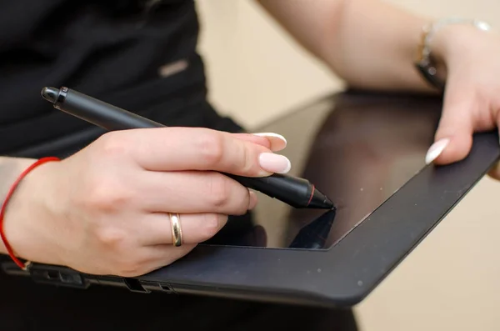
Input: Now find how far the gold bracelet watch at column 427, row 50 is from the black stylus pen at column 132, row 120. Answer in centimeters.
Output: 23.7
Input: the depth at the gold bracelet watch at column 427, row 50, in centimeters?
Output: 49.6
Input: Where along the depth axis is the gold ring at column 176, row 229, counting from the camera, in centimeters?
Output: 34.4
Input: Can you estimate how far the gold ring at column 176, row 229 is from the spot at column 242, row 153, in centimeters?
Output: 4.8
